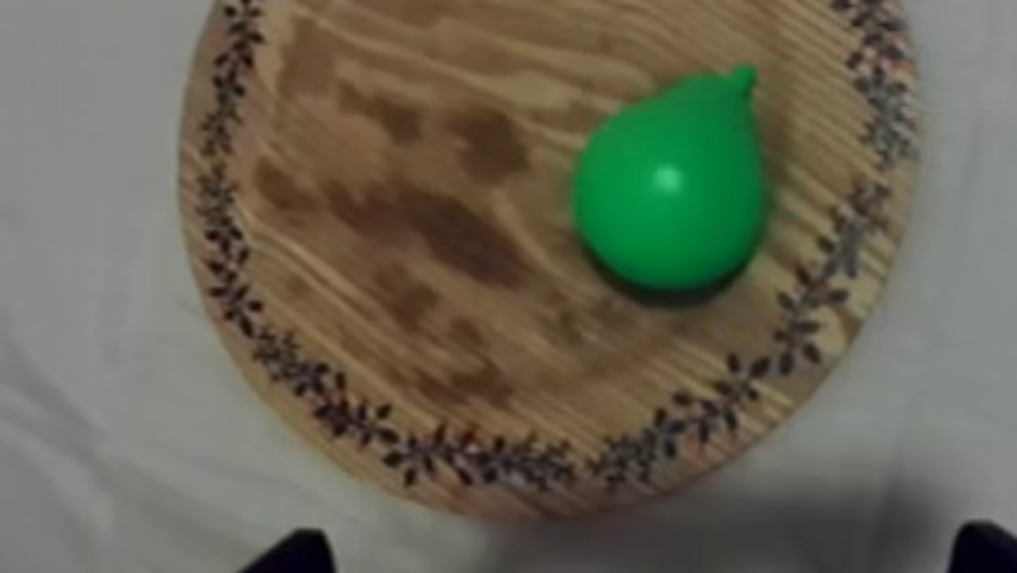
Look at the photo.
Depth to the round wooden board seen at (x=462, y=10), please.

37.8 cm

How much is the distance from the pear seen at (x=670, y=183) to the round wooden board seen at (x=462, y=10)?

14.6 cm

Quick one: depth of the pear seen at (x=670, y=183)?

30.1 cm

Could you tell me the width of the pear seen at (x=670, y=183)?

6.6 cm

